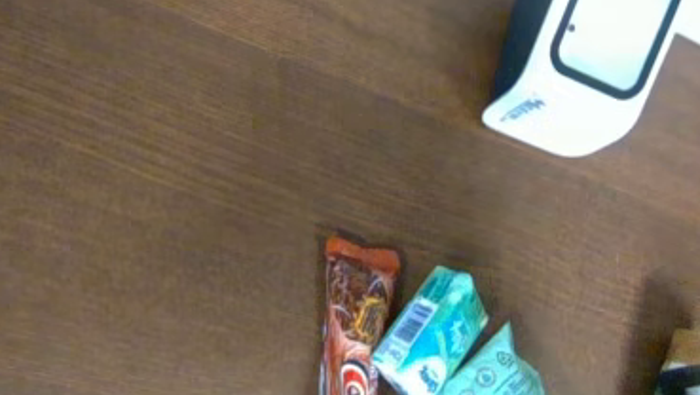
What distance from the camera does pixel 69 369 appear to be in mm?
334

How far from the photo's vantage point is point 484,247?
1.439ft

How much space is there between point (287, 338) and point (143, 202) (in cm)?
12.1

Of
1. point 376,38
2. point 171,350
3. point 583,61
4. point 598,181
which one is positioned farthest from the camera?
point 598,181

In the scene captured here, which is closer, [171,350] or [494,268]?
[171,350]

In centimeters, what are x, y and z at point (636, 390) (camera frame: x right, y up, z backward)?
(21.5, -14.5, -46.7)

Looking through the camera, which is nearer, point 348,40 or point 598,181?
point 348,40

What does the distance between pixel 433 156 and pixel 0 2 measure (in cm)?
28.7

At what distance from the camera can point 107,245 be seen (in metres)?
0.351

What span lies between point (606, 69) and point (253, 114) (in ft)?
0.749

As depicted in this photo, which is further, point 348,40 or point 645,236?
point 645,236

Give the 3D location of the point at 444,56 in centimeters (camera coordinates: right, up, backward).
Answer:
(6.7, 10.0, -45.0)

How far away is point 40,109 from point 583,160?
1.247ft

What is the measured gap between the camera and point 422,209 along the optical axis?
0.426 m

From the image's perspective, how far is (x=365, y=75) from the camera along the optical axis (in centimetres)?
42.6

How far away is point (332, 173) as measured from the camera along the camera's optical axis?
407 mm

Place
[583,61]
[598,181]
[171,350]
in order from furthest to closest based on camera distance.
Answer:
[598,181], [583,61], [171,350]

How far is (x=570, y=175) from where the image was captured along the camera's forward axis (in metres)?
0.474

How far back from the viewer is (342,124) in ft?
1.361

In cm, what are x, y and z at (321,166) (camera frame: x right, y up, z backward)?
(-1.9, 2.0, -40.5)

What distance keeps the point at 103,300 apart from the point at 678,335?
403mm

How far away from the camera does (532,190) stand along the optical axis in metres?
0.460

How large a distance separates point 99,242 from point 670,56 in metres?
0.467
